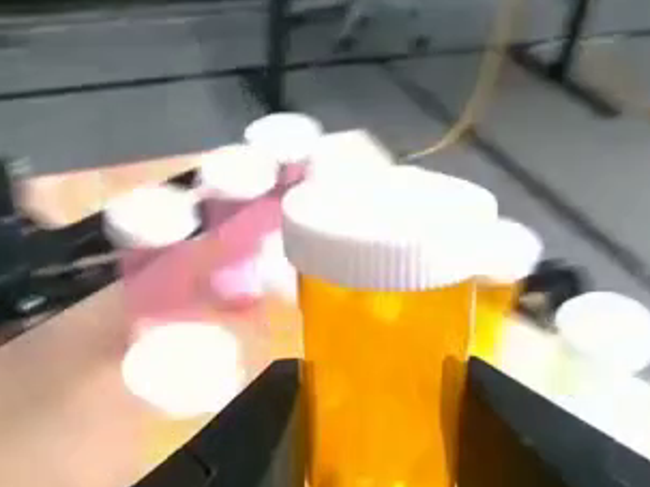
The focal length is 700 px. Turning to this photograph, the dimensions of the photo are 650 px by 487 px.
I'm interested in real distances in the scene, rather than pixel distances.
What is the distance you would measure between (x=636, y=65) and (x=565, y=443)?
370.0 centimetres

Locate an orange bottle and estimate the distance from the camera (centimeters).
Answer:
[378,415], 9.1 centimeters

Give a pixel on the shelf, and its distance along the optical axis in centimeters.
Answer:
[241,222], 25.6 centimeters

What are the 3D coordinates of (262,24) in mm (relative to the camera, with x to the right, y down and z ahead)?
(-299, -1051, 3374)

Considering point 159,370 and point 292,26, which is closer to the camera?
point 159,370

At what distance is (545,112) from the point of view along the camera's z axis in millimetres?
2854

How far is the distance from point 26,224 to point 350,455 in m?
0.466

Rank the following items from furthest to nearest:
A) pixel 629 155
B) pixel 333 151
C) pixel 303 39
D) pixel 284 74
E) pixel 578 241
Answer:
pixel 303 39, pixel 284 74, pixel 629 155, pixel 578 241, pixel 333 151

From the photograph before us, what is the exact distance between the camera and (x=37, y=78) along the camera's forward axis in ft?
8.840

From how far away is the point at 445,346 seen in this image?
0.089 m

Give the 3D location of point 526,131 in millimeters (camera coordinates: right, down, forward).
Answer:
(776, -427, 2694)

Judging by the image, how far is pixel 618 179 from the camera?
8.056 ft

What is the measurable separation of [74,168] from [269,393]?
2279mm

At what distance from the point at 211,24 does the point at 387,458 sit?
11.296 ft

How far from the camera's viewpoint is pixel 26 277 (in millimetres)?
461

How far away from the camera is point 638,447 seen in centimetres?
23.8

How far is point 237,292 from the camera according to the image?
10.95 inches

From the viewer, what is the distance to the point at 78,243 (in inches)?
20.05

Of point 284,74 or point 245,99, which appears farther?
point 284,74
